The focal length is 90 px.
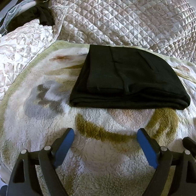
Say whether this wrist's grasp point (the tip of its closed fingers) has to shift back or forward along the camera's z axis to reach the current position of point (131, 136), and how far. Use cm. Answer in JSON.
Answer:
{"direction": "back", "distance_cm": 2.4}

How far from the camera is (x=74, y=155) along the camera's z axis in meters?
0.088

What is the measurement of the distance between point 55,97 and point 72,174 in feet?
0.392

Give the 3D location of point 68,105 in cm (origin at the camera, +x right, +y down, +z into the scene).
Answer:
(-4.5, 1.1, 13.7)

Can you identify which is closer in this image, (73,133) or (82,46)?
(73,133)

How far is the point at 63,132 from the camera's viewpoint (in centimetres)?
10.6

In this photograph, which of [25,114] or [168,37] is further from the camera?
[168,37]

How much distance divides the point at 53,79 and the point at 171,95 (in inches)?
8.45

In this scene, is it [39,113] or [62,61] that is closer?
[39,113]

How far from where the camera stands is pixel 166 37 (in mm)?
290

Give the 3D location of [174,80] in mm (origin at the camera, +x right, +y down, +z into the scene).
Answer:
(136, -34, 124)

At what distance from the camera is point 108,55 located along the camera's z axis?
187mm

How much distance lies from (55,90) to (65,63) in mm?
103

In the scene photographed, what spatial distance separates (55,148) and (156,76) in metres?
0.167

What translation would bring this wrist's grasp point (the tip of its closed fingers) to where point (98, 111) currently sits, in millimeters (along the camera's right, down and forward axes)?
(-9, -22, 5)

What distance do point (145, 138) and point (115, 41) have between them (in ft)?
1.381

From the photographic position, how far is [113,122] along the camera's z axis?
4.72 inches

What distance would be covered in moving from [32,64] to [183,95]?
0.362 metres

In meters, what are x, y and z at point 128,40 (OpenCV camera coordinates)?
(0.136, -0.271, 0.354)

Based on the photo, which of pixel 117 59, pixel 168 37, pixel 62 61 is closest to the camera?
pixel 117 59

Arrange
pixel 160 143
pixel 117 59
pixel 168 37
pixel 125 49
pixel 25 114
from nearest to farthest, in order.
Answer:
pixel 160 143, pixel 25 114, pixel 117 59, pixel 125 49, pixel 168 37

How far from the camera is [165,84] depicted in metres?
0.112

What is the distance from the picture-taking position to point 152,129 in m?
0.105

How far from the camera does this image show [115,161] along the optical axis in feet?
0.268

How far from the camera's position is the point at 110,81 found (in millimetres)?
127

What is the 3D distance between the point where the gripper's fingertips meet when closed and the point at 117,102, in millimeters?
40

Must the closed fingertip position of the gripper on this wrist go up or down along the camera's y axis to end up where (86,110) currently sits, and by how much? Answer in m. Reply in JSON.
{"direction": "up", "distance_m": 0.024}
